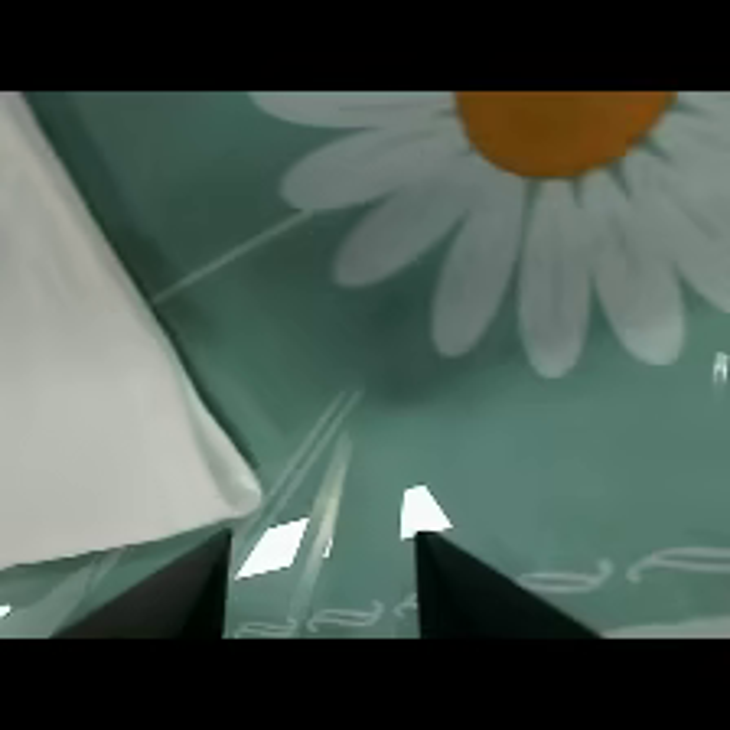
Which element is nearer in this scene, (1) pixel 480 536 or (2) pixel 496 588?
(2) pixel 496 588

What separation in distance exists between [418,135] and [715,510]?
11.3 centimetres

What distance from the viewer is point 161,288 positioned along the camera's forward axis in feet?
0.681

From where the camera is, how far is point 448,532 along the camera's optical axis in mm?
220

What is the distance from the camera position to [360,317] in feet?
0.619

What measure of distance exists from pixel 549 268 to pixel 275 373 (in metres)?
0.081

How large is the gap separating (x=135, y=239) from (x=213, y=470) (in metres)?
0.077

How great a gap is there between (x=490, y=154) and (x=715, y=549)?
113 mm

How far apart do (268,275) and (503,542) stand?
10.0 centimetres

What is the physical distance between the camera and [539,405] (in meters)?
0.183

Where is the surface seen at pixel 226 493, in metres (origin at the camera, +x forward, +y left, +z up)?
(0.243, 0.029, -0.029)

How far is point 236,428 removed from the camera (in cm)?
22.8

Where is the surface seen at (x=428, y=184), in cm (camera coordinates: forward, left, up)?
(16.2, -2.4, 4.8)

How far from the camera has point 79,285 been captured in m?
0.216

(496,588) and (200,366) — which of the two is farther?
(200,366)

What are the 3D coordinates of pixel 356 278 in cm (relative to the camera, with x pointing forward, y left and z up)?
(18.3, -1.0, 3.1)

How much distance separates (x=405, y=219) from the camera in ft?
0.555

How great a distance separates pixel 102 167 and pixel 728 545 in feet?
0.602

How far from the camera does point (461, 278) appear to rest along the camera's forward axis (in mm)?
172

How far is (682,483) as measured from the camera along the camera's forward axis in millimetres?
180

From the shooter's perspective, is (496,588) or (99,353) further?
(99,353)
